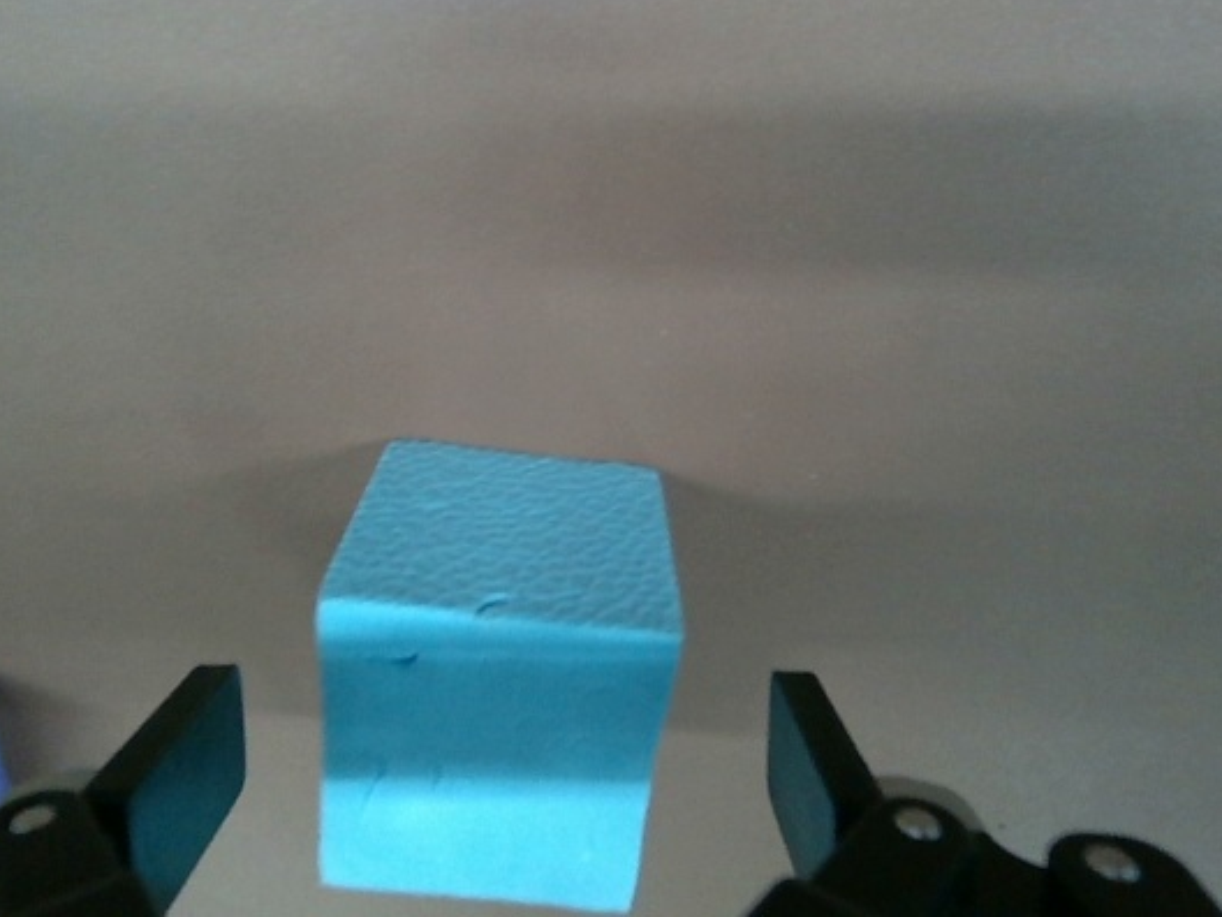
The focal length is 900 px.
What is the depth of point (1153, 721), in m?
0.214
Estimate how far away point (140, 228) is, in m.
0.179
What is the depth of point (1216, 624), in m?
0.204
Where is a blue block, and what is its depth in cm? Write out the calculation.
Location: (498, 617)
Edges: (322, 659), (670, 690)
Size in pixels = sqrt((670 - 322)**2 + (690 - 659)**2) = 349 px
True size ~ 5.6 cm
Distance from the camera = focal length * true size / size in pixels = 900 * 5.6 / 349 = 14.4 cm
